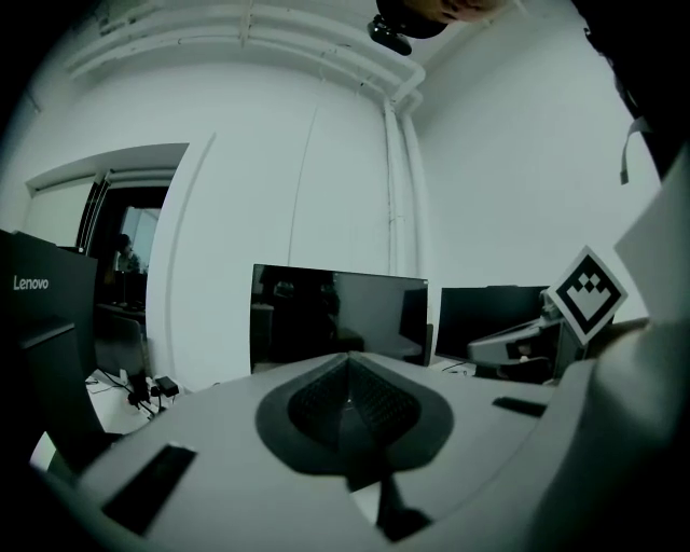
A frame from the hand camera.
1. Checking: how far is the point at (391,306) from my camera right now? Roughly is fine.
55 cm.
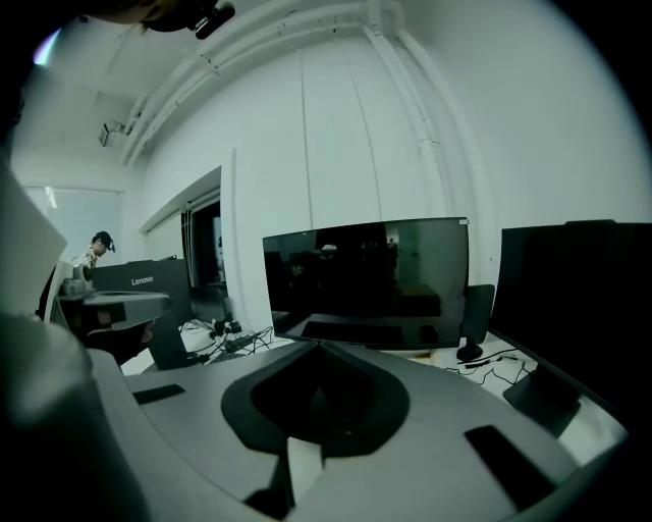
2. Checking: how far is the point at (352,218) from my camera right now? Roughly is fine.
64 cm.
